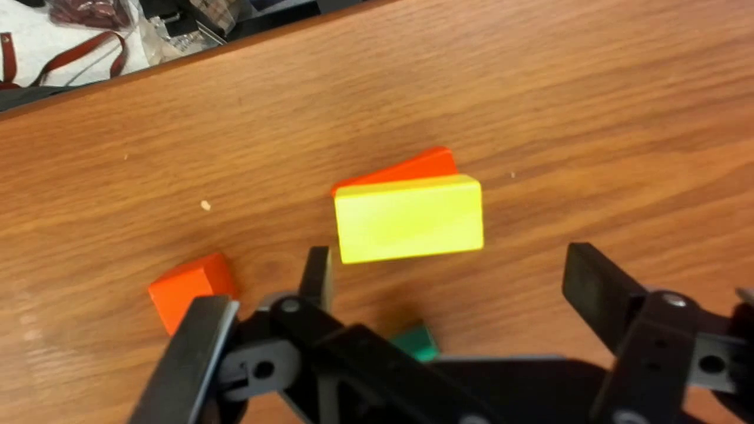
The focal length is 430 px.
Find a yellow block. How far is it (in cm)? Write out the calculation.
Location: (409, 218)
Edge pixels: (337, 226), (481, 211)
Span in pixels = √((481 - 337)² + (226 - 211)²) = 145 px
True span ≈ 6.0 cm
Distance from the camera = focal length × true span / span in pixels = 430 × 6.0 / 145 = 17.8 cm
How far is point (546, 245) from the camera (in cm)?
23.9
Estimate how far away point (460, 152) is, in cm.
22.8
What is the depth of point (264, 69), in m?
0.218
